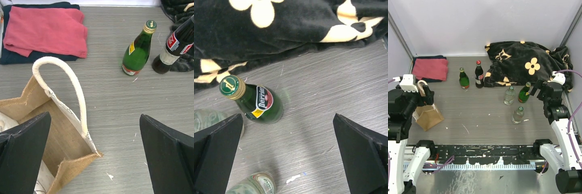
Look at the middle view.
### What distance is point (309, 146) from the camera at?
13.0 inches.

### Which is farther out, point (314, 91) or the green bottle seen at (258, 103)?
Point (314, 91).

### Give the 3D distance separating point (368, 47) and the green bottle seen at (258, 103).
11.2 inches.

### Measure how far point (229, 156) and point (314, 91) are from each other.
10.3 inches.

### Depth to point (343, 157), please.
4.9 inches.

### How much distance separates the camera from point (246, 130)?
14.1 inches.

